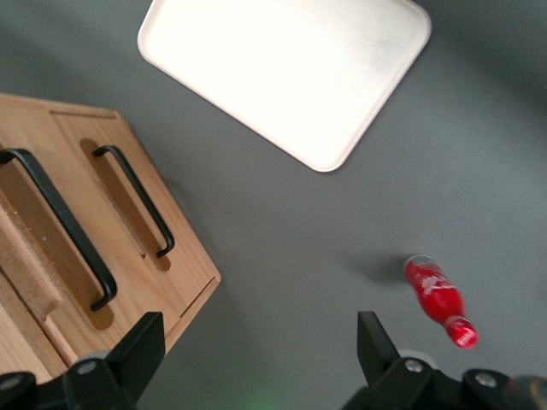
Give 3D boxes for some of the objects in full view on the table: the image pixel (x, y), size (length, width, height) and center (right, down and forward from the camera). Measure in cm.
- red coca-cola bottle: [438, 298], [4.4, 4.1, 18.7], [22.0, 11.7, 44.9] cm

